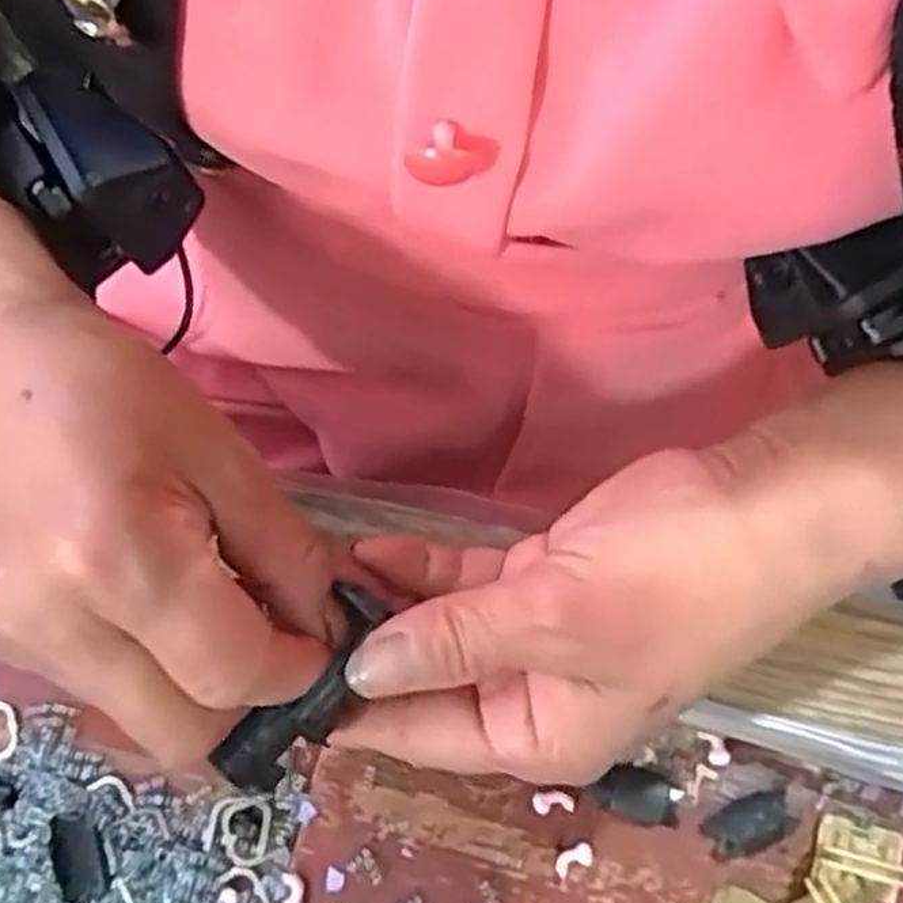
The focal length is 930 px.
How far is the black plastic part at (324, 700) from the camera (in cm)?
22.1
